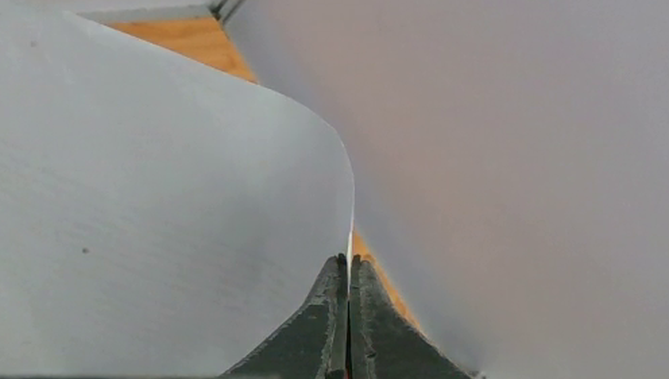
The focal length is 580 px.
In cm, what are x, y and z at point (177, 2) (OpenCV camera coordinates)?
(-23.2, -27.8, 87.4)

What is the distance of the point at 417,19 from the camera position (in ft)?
2.666

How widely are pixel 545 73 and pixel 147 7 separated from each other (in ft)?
1.824

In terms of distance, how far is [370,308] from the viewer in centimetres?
10.3

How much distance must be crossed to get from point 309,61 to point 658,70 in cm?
49.4

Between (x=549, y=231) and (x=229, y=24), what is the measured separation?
607 mm

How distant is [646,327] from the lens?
773 millimetres

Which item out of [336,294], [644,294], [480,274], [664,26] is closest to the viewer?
[336,294]

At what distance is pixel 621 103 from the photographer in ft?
2.322

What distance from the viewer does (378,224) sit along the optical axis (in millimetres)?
947

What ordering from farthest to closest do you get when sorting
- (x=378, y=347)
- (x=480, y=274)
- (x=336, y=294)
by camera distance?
1. (x=480, y=274)
2. (x=336, y=294)
3. (x=378, y=347)

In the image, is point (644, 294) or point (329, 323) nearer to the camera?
point (329, 323)

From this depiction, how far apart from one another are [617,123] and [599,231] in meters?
0.149

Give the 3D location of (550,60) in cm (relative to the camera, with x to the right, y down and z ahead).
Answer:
(27.7, -16.5, 73.6)

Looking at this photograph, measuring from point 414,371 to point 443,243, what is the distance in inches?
33.01

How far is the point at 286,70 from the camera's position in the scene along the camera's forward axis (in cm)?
95.1

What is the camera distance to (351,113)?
2.991 ft

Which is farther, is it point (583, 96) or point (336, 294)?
point (583, 96)

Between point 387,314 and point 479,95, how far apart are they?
29.08 inches

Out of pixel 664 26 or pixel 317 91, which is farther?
pixel 317 91

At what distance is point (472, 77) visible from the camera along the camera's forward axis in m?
0.796

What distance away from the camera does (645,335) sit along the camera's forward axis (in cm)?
77.6

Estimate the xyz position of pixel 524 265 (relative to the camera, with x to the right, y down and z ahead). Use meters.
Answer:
(0.277, 0.110, 0.839)
